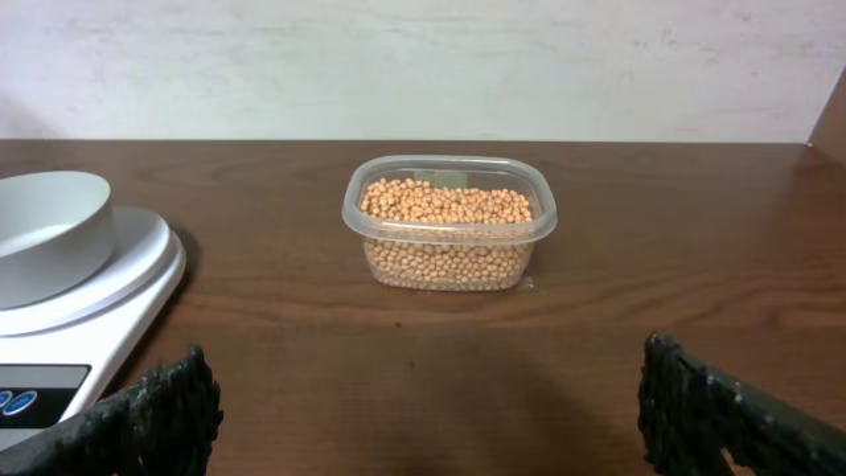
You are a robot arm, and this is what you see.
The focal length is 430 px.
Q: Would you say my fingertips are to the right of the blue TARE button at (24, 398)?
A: Yep.
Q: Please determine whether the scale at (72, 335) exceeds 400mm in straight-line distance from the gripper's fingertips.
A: Nope.
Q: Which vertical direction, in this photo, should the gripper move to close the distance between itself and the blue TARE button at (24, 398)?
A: Down.
